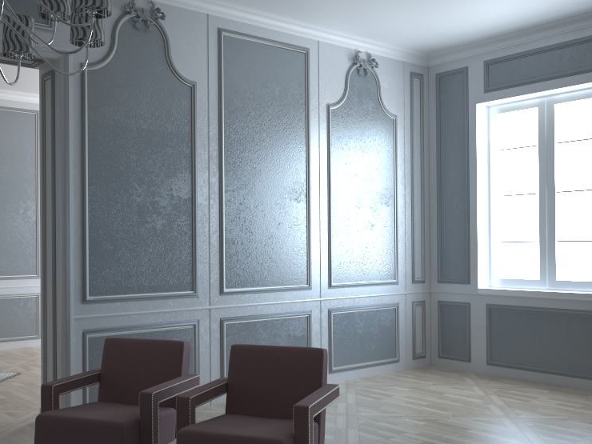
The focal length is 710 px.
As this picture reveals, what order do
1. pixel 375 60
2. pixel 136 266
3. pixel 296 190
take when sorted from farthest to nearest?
pixel 375 60 > pixel 296 190 > pixel 136 266

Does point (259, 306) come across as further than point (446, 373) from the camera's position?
No

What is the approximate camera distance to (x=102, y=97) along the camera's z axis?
4328 millimetres

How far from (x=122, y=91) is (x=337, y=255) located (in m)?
2.13

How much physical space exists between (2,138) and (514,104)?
16.9 feet

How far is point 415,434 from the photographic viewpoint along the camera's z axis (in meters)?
4.01

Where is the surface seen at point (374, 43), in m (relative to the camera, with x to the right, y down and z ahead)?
(0.64, -1.46, 5.88)

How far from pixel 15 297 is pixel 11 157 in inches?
59.1

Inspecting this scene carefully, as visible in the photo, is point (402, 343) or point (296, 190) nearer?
point (296, 190)

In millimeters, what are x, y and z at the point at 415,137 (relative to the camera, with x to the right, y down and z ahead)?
(1045, -741, 6268)

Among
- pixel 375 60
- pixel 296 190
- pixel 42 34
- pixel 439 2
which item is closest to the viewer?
pixel 42 34

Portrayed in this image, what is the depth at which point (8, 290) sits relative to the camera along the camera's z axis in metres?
7.46

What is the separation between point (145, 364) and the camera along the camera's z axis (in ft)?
11.1

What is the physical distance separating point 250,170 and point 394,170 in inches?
60.6

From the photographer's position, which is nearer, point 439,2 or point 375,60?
point 439,2

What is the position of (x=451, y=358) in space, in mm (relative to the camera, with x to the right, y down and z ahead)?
(1343, 1176, 6141)

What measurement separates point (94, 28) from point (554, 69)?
13.4ft

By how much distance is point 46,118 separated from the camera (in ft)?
14.1

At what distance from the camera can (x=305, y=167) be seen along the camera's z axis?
5.41 m

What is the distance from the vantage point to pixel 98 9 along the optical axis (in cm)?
214

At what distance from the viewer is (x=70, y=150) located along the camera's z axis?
4167 mm

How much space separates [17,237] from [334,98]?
13.0 ft

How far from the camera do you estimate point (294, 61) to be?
211 inches
